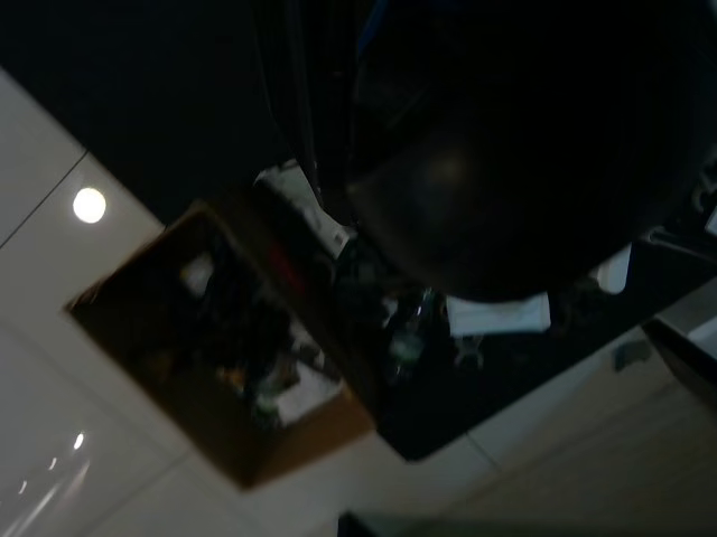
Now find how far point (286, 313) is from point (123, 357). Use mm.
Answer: Just about 239 mm.
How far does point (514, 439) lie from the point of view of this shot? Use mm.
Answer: Around 850 mm.
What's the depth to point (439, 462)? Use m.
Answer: It's 0.872 m away.
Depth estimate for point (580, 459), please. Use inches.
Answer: About 34.1 in.
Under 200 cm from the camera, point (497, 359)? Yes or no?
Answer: yes
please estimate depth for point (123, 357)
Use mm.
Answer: Around 605 mm.
